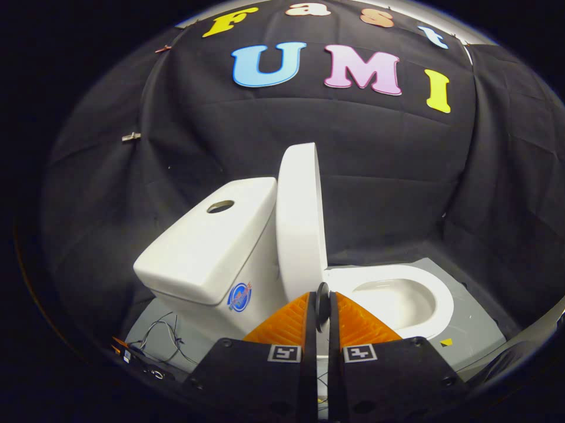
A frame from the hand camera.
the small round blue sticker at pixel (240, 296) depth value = 21.7 centimeters
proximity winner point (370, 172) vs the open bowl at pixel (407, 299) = The open bowl at pixel (407, 299)
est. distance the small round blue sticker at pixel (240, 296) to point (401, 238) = 115.0 centimeters
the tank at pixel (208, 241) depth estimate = 23.7 centimeters
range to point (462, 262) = 82.2 centimeters
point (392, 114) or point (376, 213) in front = Point (392, 114)
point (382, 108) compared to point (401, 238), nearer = Point (382, 108)
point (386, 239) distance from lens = 104.0 centimeters
